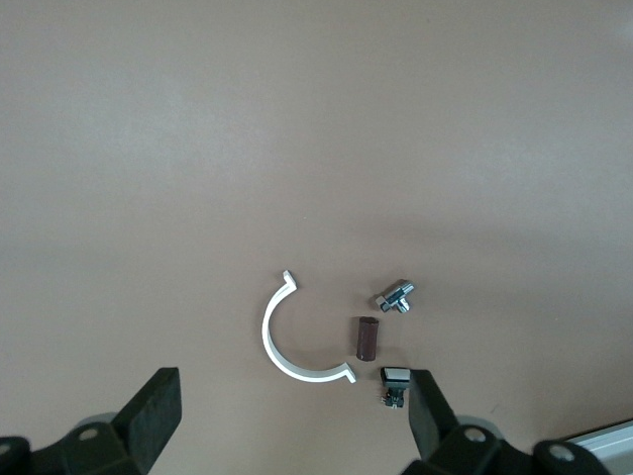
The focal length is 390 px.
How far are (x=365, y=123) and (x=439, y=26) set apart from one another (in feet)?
0.535

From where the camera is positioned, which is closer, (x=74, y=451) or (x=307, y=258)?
(x=74, y=451)

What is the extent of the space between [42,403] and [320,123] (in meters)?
0.603

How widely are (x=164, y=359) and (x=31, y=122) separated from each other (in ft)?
1.259

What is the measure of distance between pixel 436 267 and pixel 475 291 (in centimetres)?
7.4

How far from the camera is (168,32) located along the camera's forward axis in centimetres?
52.7

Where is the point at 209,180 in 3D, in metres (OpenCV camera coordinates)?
(-0.152, -0.081, 0.559)

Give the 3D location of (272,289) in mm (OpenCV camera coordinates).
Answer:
(-66, 78, 586)

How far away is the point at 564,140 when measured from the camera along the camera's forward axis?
56.6cm

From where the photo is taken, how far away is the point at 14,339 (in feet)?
1.922

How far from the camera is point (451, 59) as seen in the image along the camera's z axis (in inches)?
21.36

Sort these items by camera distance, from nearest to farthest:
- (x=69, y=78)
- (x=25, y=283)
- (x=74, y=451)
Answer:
(x=74, y=451), (x=69, y=78), (x=25, y=283)

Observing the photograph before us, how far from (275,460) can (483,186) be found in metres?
0.542

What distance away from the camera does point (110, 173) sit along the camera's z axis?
55.3 cm

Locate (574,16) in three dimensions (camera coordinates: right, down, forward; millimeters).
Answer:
(357, -305, 539)

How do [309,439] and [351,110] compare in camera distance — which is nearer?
[351,110]

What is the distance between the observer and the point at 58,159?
54.8cm

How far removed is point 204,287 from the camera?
583mm

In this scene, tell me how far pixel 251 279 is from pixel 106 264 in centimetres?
21.4

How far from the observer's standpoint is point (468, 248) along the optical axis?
58.7cm

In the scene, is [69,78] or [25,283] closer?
[69,78]

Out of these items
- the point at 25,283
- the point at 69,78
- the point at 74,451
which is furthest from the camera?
the point at 25,283

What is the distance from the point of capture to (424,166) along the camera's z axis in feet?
1.853
